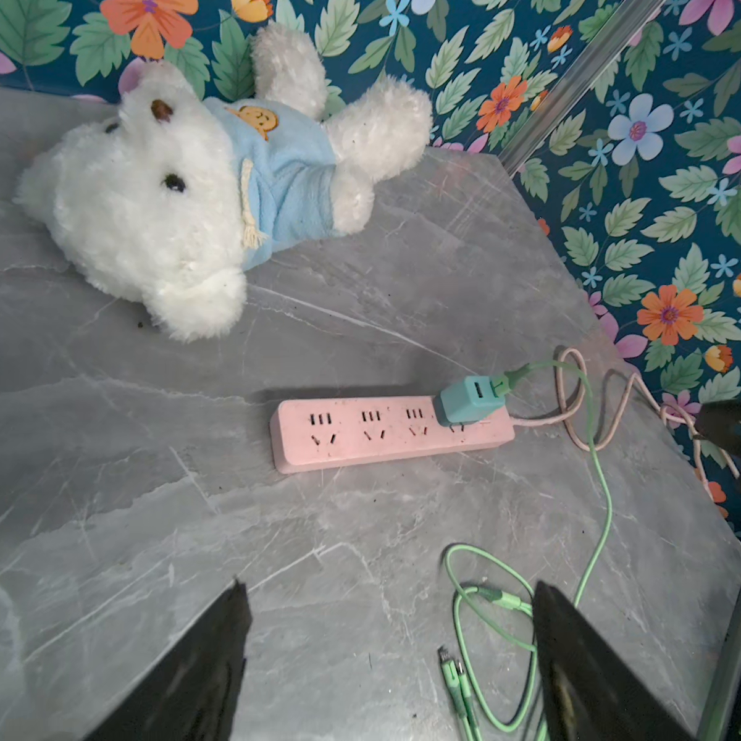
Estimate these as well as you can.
Tool tip moves 0.1 metres along its heading. Still short of the pink power strip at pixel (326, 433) afterwards? True or false? Answer: true
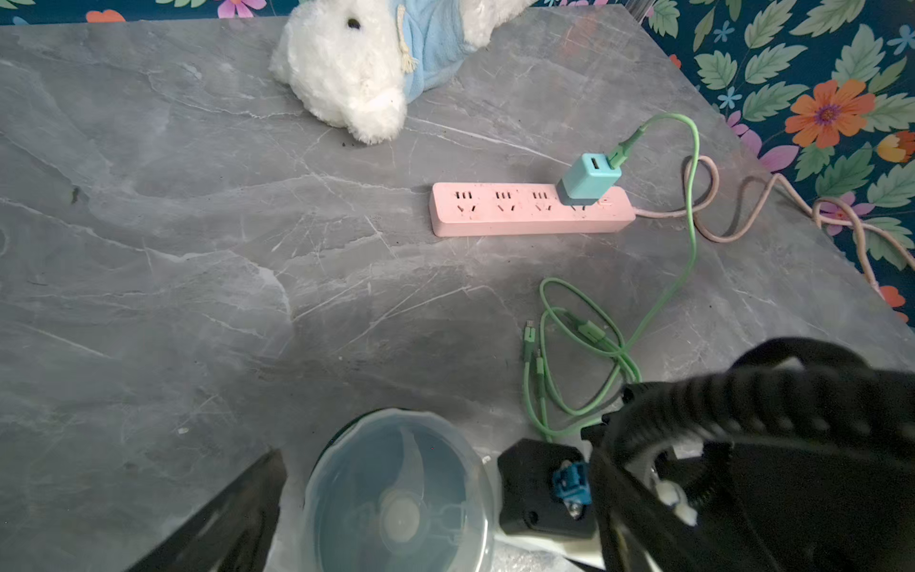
Tool tip moves 0.2 metres along its heading. Still short of the teal charger afterwards? True or false? Answer: true
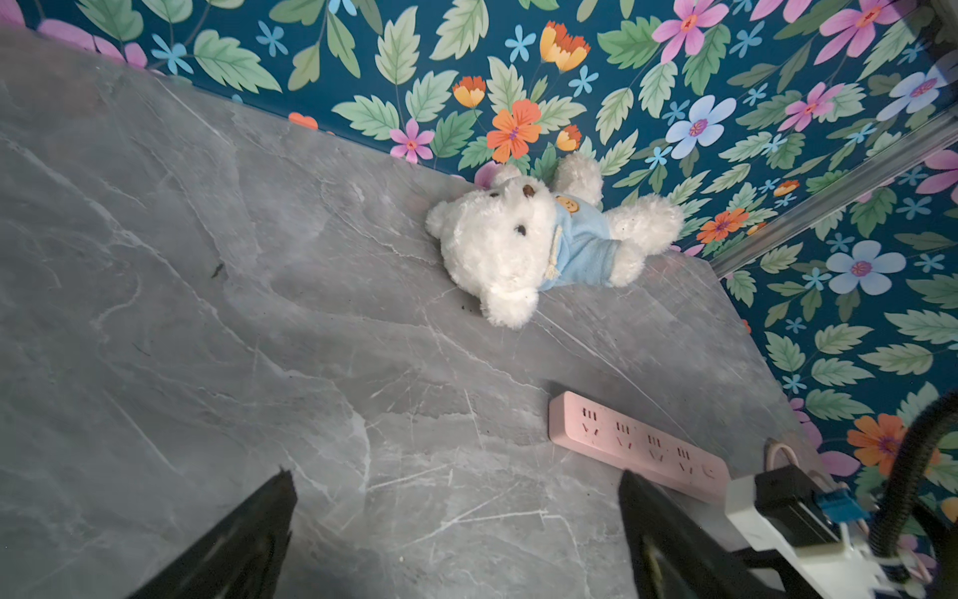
Tool tip moves 0.38 metres along its heading. Still short of the pink power strip afterwards? True or false? Answer: false
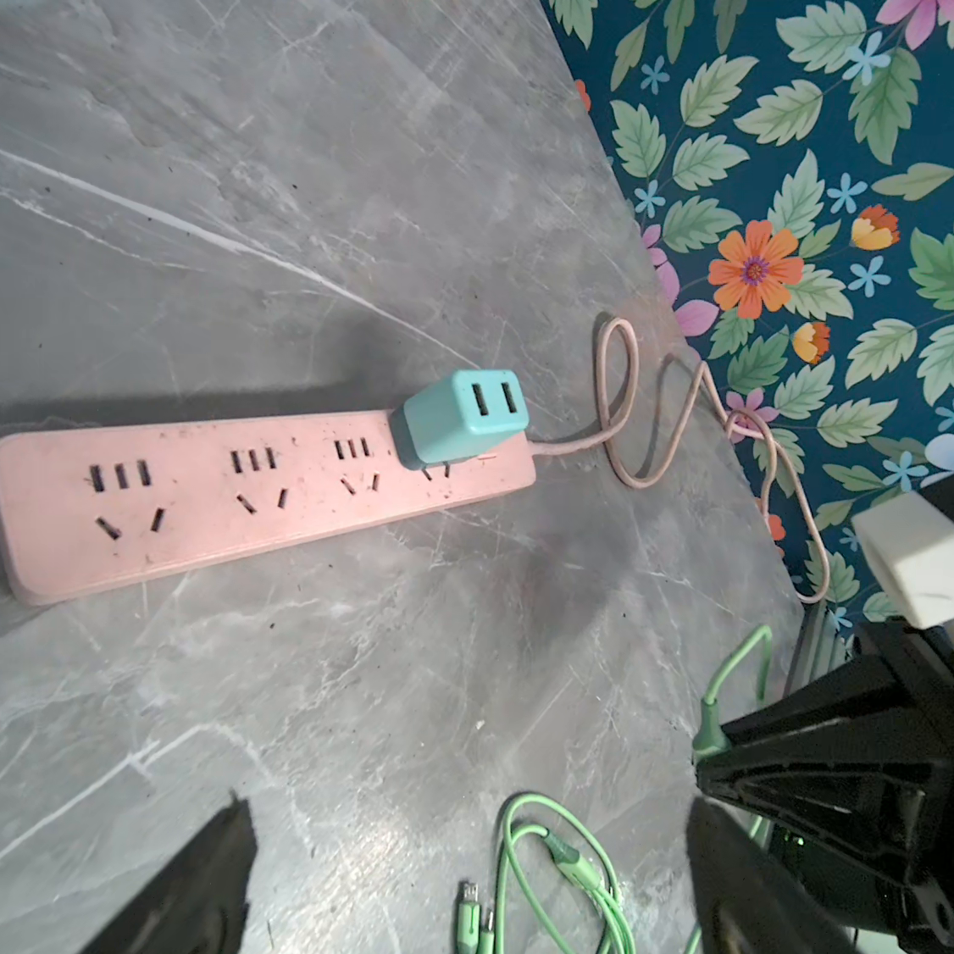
Tool tip moves 0.2 metres along its heading. Still short of the teal charger block afterwards? True or false? Answer: false
